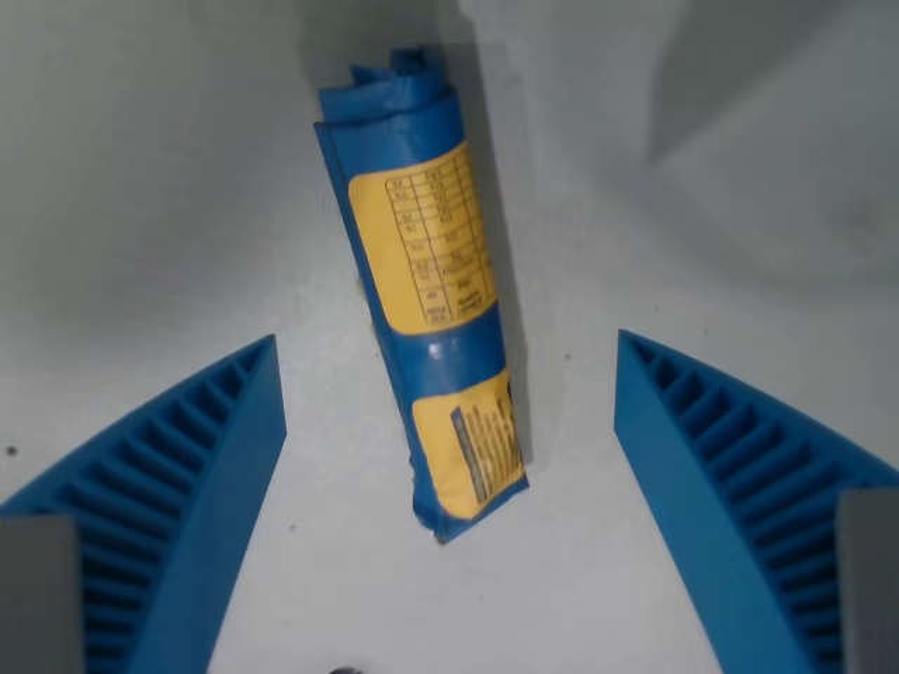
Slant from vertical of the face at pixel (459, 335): 78°
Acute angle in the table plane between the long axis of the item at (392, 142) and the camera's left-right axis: 79°
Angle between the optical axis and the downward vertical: 27°
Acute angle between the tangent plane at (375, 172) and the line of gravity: 73°
